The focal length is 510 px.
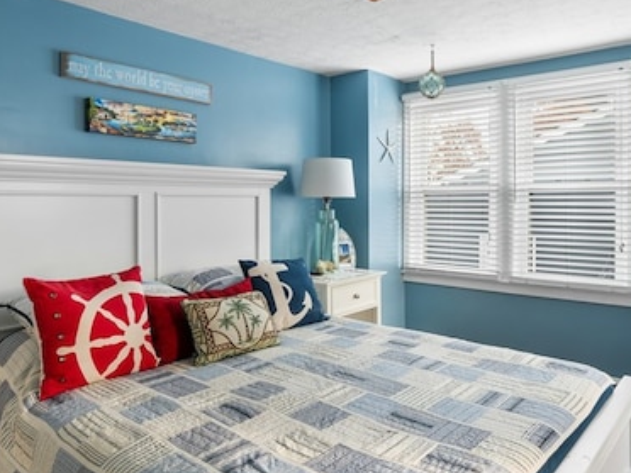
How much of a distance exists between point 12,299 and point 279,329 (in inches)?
46.4

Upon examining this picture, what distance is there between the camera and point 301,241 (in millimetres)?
3874

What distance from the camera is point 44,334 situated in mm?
2004

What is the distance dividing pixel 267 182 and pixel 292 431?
6.92ft

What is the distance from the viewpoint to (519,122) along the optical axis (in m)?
3.48

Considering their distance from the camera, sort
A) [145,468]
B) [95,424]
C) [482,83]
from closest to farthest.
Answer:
[145,468] → [95,424] → [482,83]

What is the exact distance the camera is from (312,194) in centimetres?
355

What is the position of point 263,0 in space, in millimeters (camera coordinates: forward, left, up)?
(2523, 250, 1177)

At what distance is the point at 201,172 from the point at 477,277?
212 cm

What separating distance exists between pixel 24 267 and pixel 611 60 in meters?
3.49

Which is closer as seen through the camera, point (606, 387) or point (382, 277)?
point (606, 387)

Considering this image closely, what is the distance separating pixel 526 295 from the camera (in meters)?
3.55

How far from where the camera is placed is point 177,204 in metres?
3.02

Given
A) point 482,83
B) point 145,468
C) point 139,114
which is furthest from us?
point 482,83

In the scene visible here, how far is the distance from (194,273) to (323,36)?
157 cm

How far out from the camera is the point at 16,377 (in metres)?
2.06

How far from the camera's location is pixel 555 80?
328cm

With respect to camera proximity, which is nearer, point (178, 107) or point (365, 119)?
point (178, 107)

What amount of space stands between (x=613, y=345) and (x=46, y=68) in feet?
11.9

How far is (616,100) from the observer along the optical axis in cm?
304

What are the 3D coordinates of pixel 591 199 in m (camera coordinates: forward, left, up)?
(3.21, -1.83, 0.25)

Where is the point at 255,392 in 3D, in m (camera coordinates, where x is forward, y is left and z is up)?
(1.89, 0.20, -0.55)

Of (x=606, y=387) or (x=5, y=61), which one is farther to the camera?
(x=5, y=61)
